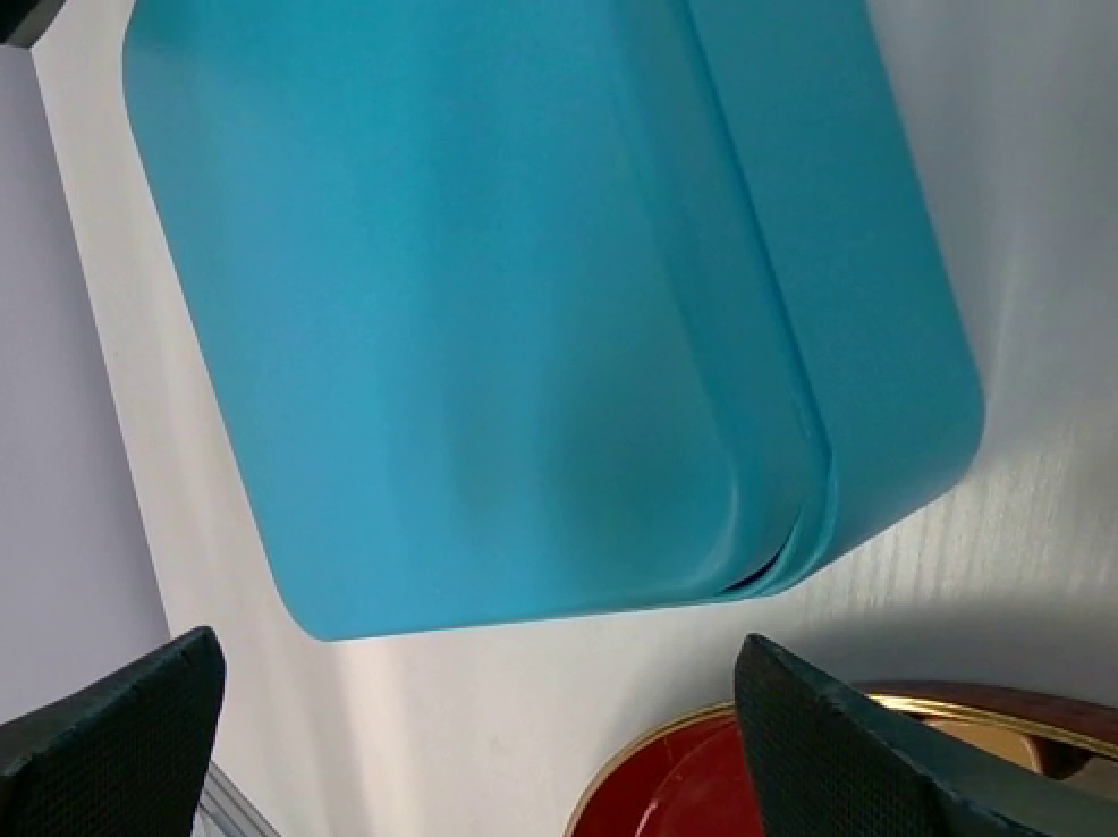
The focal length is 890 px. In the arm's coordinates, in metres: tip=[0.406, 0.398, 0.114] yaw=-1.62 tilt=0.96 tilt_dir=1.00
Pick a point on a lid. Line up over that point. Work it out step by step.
Lid: pixel (461, 225)
Where the gripper would land: (590, 601)
Gap right in the picture ≈ -0.036 m
Gap up in the picture ≈ 0.062 m
Picture right, in the arm's axes = (cos(yaw), sin(yaw)) = (cos(-1.62), sin(-1.62)) = (-0.049, -0.999)
Picture up, in the arm's axes = (-sin(yaw), cos(yaw)) = (0.999, -0.049)
Move = gap right × picture right + gap up × picture up = -0.036 × (-0.049, -0.999) + 0.062 × (0.999, -0.049) = (0.064, 0.033) m
Target = tip + move = (0.406, 0.398) + (0.064, 0.033) = (0.470, 0.431) m
Length of the move = √(0.064² + 0.033²) = 0.072 m
Lined up before the move (within 0.02 m)? 0.072 ≥ 0.02, so no
